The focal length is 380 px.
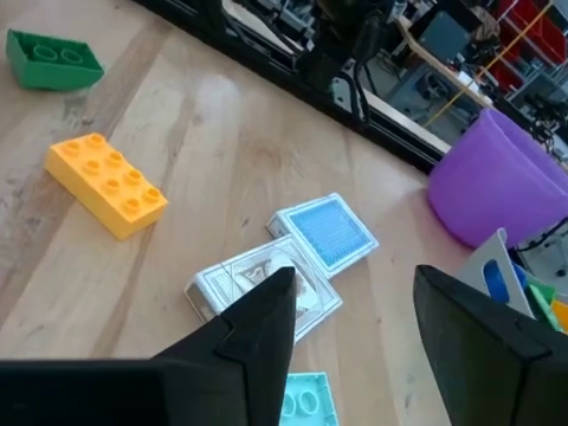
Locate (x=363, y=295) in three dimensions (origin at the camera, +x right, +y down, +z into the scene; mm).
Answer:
(68, 70, 319)

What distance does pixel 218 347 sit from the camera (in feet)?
0.20

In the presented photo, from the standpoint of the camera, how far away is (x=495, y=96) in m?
2.10

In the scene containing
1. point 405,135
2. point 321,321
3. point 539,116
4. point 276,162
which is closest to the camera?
point 321,321

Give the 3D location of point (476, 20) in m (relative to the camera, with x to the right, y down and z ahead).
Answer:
(0.975, -0.975, 1.853)

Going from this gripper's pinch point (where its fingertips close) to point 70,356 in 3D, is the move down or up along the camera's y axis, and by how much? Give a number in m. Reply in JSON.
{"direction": "down", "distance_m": 0.047}

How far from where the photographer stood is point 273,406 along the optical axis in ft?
0.26

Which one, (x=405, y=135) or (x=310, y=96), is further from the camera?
(x=405, y=135)

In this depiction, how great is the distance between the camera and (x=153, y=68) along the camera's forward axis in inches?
14.25

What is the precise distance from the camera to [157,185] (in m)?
0.28

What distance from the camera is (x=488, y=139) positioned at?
1.410 ft

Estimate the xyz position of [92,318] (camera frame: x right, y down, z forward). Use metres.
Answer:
(-0.094, 0.052, 0.197)

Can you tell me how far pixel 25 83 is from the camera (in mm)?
261

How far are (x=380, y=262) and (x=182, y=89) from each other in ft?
0.81

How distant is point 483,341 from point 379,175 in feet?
1.43

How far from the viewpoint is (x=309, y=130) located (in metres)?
0.45

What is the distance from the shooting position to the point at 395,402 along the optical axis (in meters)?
0.26

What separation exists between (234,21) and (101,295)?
38.6cm

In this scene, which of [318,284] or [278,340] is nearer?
[278,340]

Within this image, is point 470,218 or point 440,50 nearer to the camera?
point 470,218

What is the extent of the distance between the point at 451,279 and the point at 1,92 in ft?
0.94

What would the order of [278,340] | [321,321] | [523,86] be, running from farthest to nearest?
[523,86], [321,321], [278,340]

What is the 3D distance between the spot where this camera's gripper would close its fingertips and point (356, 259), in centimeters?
21.0

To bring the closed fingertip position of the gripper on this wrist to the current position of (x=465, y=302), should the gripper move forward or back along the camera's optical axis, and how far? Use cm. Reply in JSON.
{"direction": "back", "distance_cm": 3.1}

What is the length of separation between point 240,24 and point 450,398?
50.0cm

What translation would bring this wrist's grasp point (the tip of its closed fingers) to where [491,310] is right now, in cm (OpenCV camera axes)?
(2.0, 0.0, -3.6)

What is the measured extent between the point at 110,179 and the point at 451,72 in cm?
207.0
